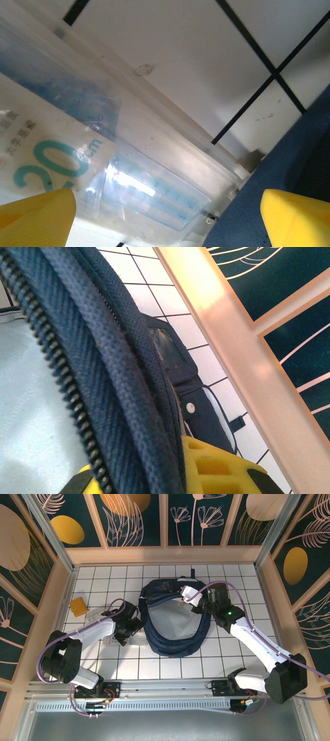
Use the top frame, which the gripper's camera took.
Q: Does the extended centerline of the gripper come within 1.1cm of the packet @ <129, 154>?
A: No.
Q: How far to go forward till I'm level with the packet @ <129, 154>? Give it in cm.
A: 2.7cm.
